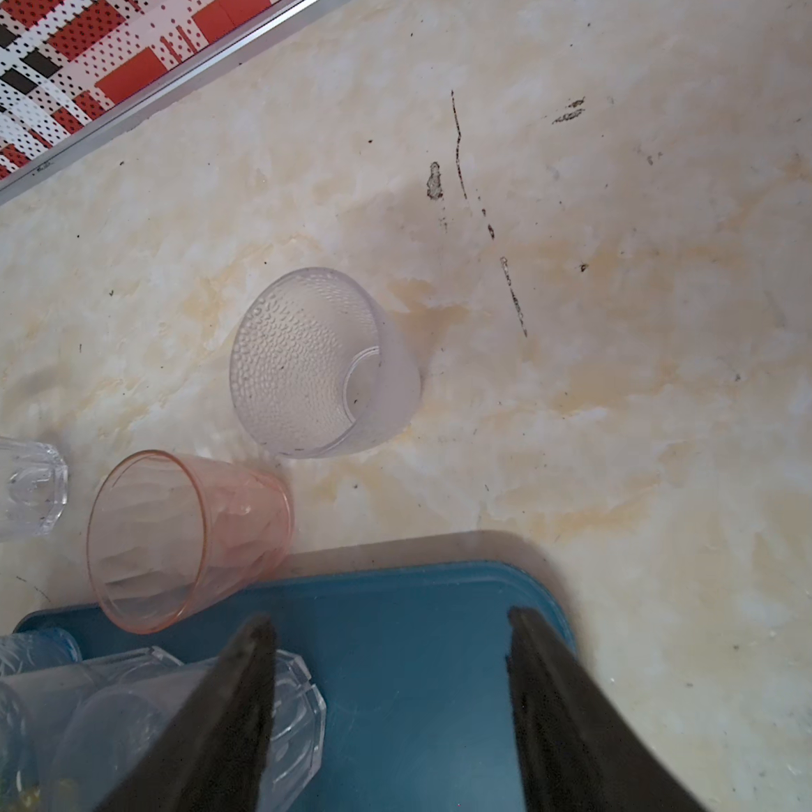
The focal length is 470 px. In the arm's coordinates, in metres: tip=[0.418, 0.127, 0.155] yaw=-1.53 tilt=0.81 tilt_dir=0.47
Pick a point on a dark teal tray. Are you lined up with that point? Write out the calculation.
Dark teal tray: at (398, 635)
Spot straight below the gripper: (505, 579)
Error right in the image ~ -0.055 m
Error up in the image ~ -0.028 m
Image right, in the arm's axes = (cos(yaw), sin(yaw)) = (cos(-1.53), sin(-1.53)) = (0.041, -0.999)
Image up, in the arm's axes = (-sin(yaw), cos(yaw)) = (0.999, 0.041)
Move = error right * image right + error up * image up = -0.055 * (0.041, -0.999) + (-0.028) * (0.999, 0.041) = (-0.030, 0.054) m
Target = tip + move = (0.418, 0.127) + (-0.030, 0.054) = (0.388, 0.181) m
Distance to move = sqrt((-0.030)**2 + 0.054**2) = 0.062 m
Lined up (within 0.02 m)? 0.062 >= 0.02, so no
